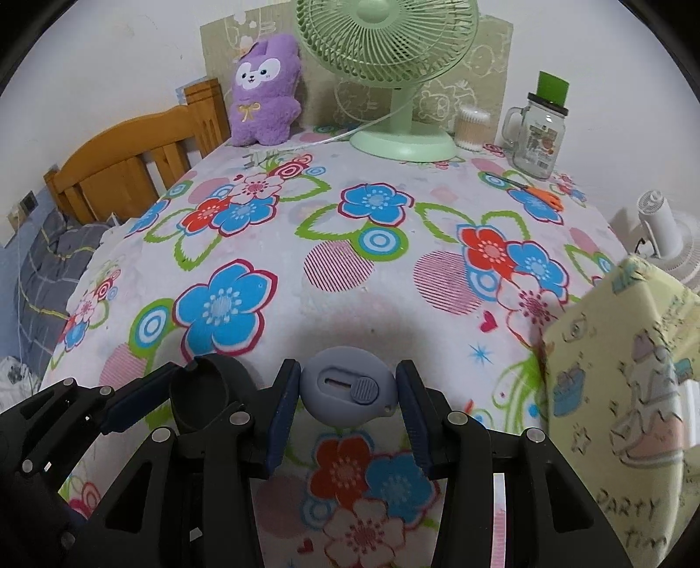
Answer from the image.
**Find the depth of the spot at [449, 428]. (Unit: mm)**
71 millimetres, roughly.

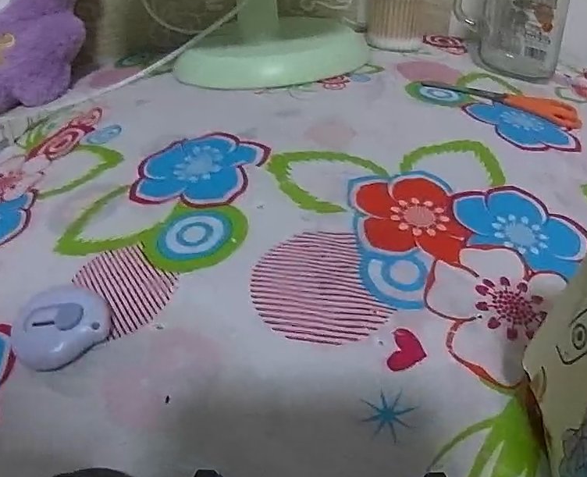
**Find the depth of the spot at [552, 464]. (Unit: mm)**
113 millimetres, roughly.

